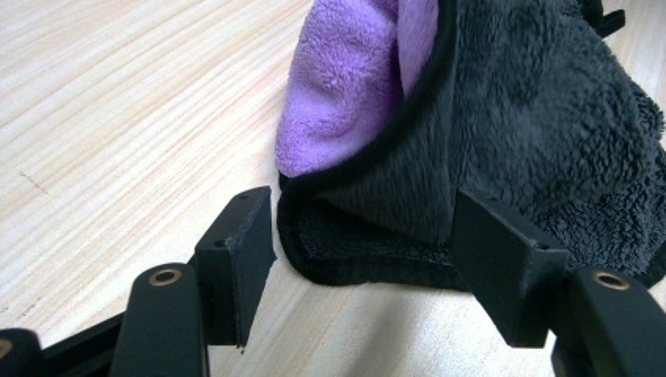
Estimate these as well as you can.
Compare point [18, 275] with the brass-ringed rivet at [164, 275]: which one is closer to the camera?
the brass-ringed rivet at [164, 275]
Quick one: point [242, 178] nearer the lens than point [396, 305]?
no
From where this photo was taken, how far away is point [264, 217]?
9.0cm
which is deeper point [329, 347] or point [627, 62]
point [627, 62]
Find the depth of point [357, 54].
13.5cm
How far apart, point to point, are the brass-ringed rivet at [164, 275] and point [264, 217]?
2.9cm
Distance, point [627, 62] to point [329, 347]?
23.6cm
